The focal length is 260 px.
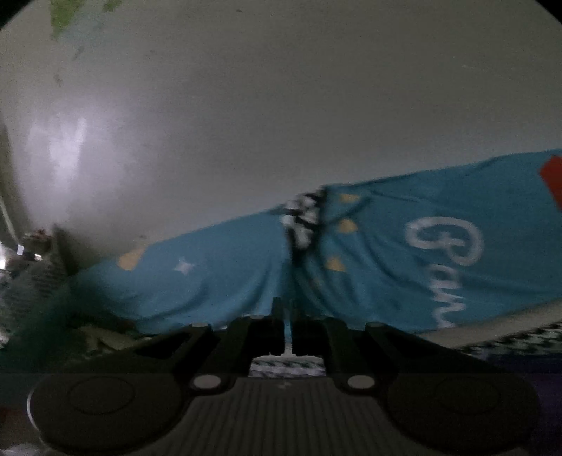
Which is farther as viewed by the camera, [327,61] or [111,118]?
[111,118]

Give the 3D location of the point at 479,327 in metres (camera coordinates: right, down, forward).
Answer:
(0.215, 0.091, 0.219)

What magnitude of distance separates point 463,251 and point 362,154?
0.546 feet

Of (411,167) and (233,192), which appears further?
(233,192)

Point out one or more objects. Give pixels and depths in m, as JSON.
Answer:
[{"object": "pale wall", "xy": [281, 105], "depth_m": 0.308}]

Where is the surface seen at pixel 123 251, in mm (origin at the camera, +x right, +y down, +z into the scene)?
(-383, 16, 548)

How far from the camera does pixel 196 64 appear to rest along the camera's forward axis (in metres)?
0.31

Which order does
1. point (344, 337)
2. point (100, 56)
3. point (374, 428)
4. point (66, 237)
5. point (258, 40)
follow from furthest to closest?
point (66, 237), point (100, 56), point (258, 40), point (344, 337), point (374, 428)

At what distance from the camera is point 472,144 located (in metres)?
0.24

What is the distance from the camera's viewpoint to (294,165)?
0.34 m

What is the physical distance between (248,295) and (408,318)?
7.78 inches

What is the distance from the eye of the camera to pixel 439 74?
223 millimetres

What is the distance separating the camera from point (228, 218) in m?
0.41

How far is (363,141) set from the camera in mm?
295

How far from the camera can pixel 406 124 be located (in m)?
0.27

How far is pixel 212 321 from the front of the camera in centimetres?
37.0

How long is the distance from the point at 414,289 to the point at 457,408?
0.23 m

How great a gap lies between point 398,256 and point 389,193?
2.61 inches
